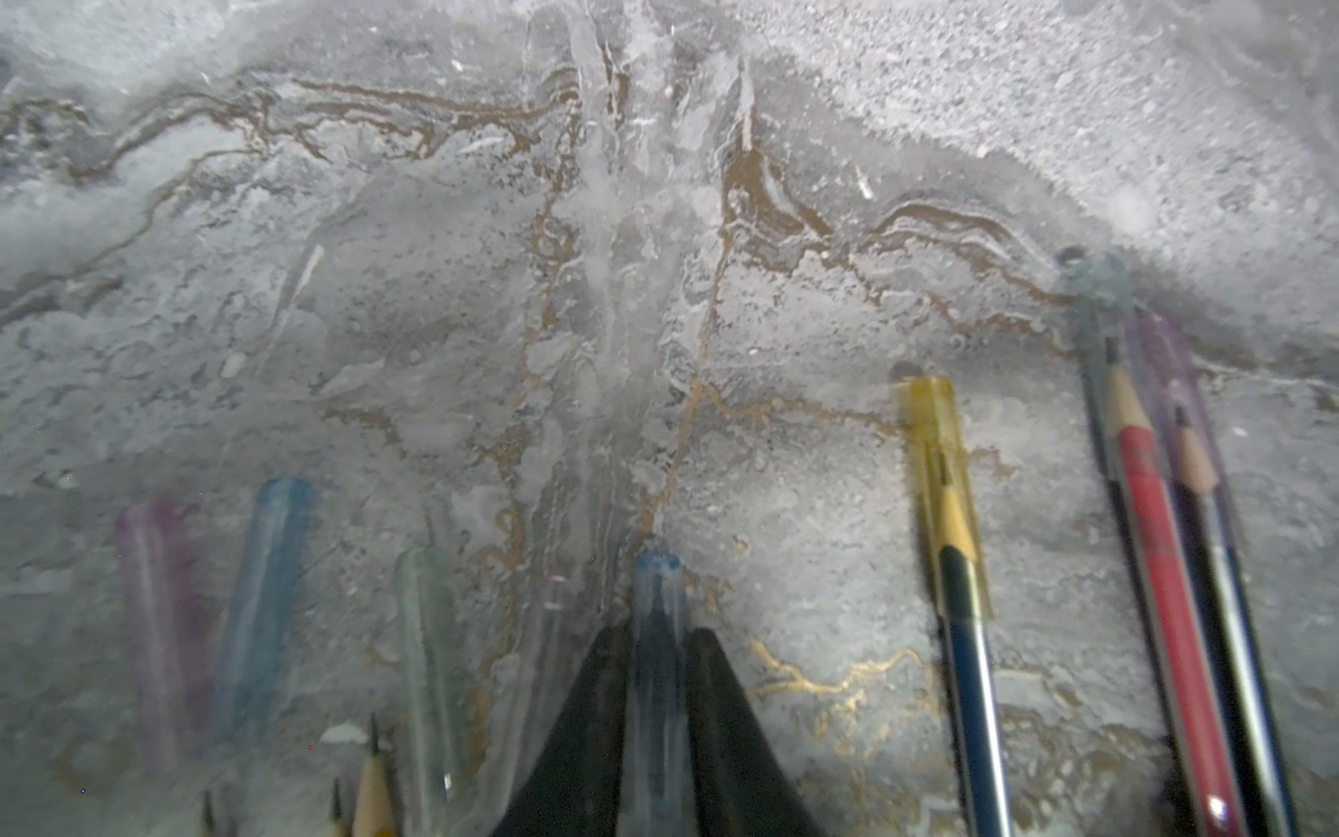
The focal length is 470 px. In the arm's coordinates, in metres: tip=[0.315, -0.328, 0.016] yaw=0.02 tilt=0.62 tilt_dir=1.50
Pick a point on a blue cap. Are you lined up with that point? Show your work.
Blue cap: pixel (655, 580)
Spot straight below the gripper: (659, 661)
Offset right in the image ≈ -0.001 m
Offset up in the image ≈ 0.015 m
Image right, in the arm's axes = (cos(yaw), sin(yaw)) = (cos(0.02), sin(0.02)) = (1.000, 0.020)
Image up, in the arm's axes = (-sin(yaw), cos(yaw)) = (-0.020, 1.000)
Move = offset right * image right + offset up * image up = -0.001 * (1.000, 0.020) + 0.015 * (-0.020, 1.000) = (-0.001, 0.015) m
Goal = tip + move = (0.315, -0.328) + (-0.001, 0.015) = (0.314, -0.313) m
Distance to move = sqrt((-0.001)^2 + 0.015^2) = 0.015 m
Lined up (within 0.02 m)? 0.015 < 0.02, so yes
